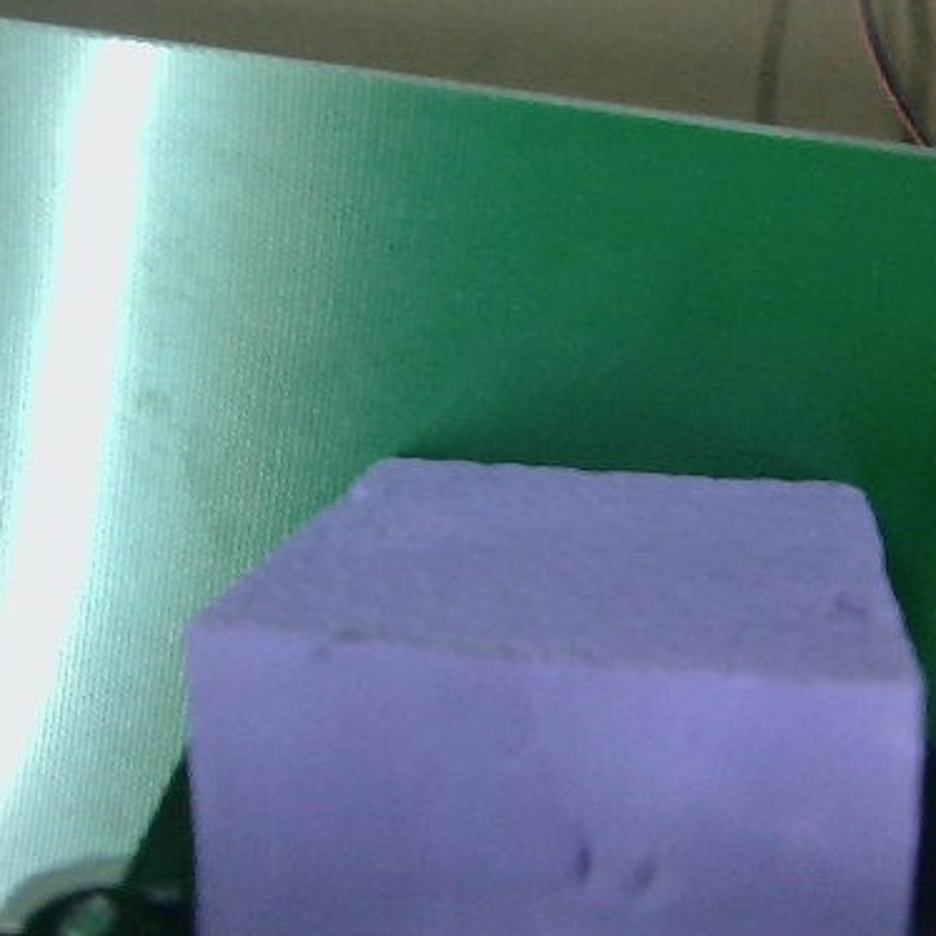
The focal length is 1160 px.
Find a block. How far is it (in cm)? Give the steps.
Position in the image: (554, 696)
Endpoints: (186, 698), (924, 698)
Size in the image = 924 - 186 = 738 px
True size ≈ 6.1 cm
Distance from the camera = focal length × true size / size in the image = 1160 × 6.1 / 738 = 9.6 cm
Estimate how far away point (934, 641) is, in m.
0.141
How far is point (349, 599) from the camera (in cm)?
10.6
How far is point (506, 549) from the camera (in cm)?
12.0
